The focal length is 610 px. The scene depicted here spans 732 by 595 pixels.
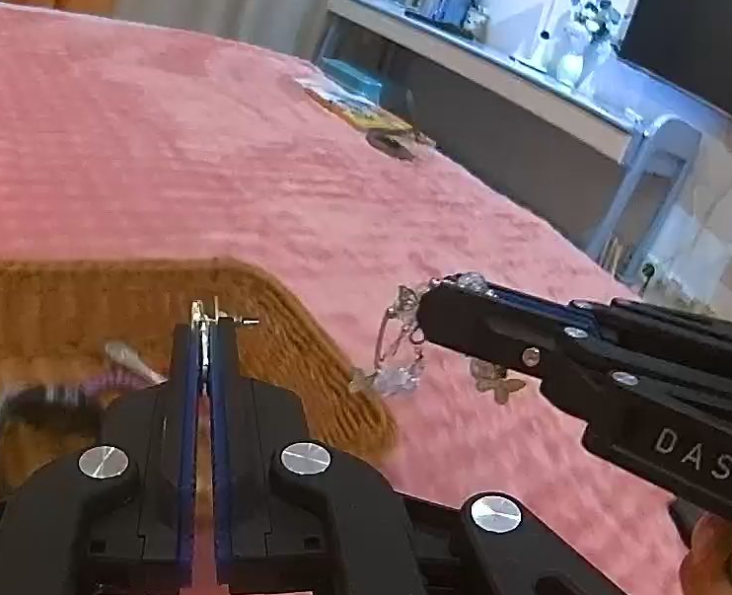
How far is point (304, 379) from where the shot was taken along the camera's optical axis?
38.7cm

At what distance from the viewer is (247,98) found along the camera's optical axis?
1.01m

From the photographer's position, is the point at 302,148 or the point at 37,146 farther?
the point at 302,148

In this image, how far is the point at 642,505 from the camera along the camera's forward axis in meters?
0.46

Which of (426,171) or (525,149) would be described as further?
(525,149)

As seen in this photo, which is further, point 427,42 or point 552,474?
point 427,42

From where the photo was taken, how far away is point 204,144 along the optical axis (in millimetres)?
750

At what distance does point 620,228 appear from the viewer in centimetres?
189.5

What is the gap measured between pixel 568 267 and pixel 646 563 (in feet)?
1.82

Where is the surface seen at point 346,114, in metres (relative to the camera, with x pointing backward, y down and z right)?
(-1.137, -0.349, -0.031)

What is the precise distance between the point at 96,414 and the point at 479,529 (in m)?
0.24

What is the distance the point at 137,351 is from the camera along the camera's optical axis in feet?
1.23

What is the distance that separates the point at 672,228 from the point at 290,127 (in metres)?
1.46

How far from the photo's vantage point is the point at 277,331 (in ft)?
1.34

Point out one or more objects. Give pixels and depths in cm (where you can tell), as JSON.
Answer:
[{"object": "pink blanket", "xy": [31, 131], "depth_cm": 58.6}, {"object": "small silver earring", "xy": [208, 314]}]

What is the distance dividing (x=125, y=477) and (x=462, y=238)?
0.76 meters

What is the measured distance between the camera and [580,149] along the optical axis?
179.6 centimetres

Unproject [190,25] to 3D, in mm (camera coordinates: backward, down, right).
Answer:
(-1938, -967, -599)
